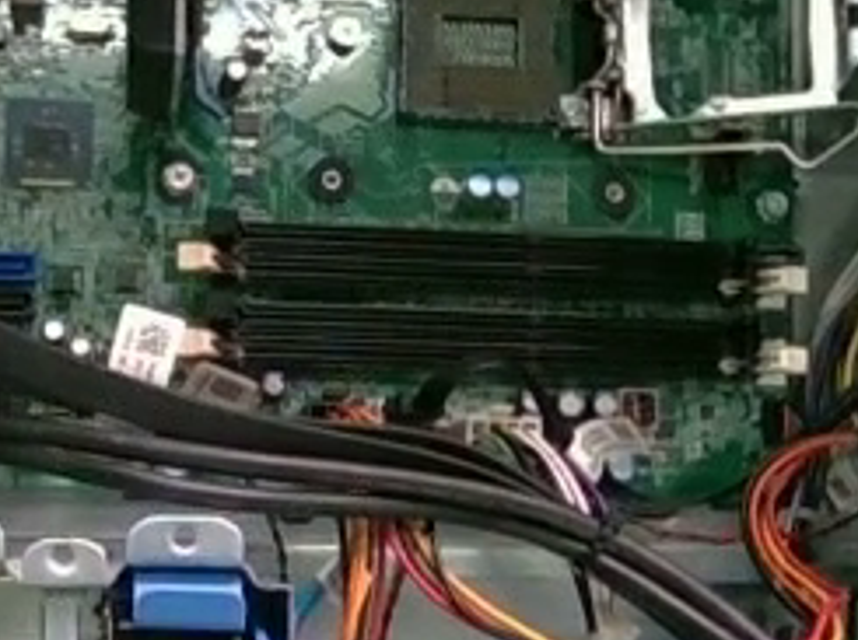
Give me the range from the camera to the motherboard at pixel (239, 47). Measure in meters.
0.35 meters
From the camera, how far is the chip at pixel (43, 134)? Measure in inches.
13 inches
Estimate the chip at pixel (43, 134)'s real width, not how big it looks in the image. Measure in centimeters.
2 centimeters
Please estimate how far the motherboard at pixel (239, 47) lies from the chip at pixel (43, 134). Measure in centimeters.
5 centimeters
